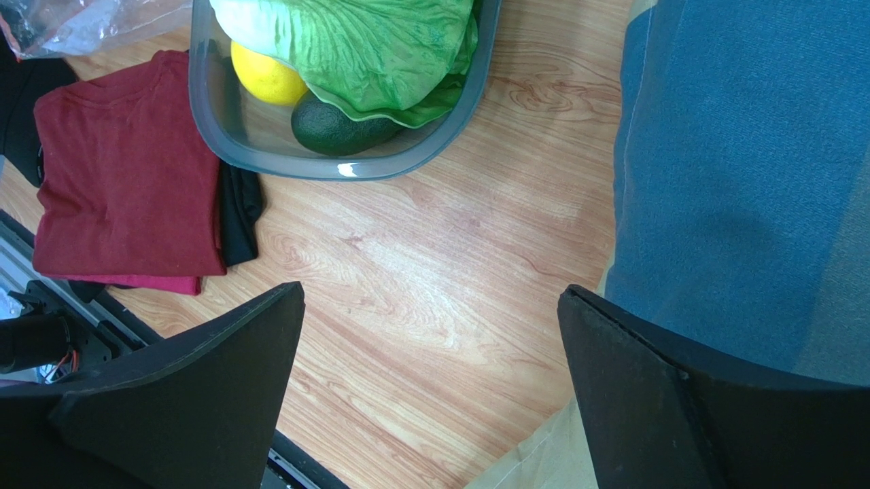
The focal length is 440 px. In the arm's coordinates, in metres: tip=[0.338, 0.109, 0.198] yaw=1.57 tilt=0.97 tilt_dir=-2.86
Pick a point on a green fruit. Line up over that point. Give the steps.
Green fruit: at (336, 136)
Going straight down, the gripper lands at: (528, 273)
Error right in the image ≈ -0.128 m
Error up in the image ≈ 0.101 m
Image right, in the arm's axes = (cos(yaw), sin(yaw)) = (cos(1.57), sin(1.57)) = (0.001, 1.000)
Image up, in the arm's axes = (-sin(yaw), cos(yaw)) = (-1.000, 0.001)
Move = error right × image right + error up × image up = -0.128 × (0.001, 1.000) + 0.101 × (-1.000, 0.001) = (-0.101, -0.128) m
Goal = tip + move = (0.338, 0.109) + (-0.101, -0.128) = (0.237, -0.019) m
Distance to move = √((-0.101)² + (-0.128)²) = 0.163 m
Lined up before the move (within 0.02 m)? 0.163 ≥ 0.02, so no
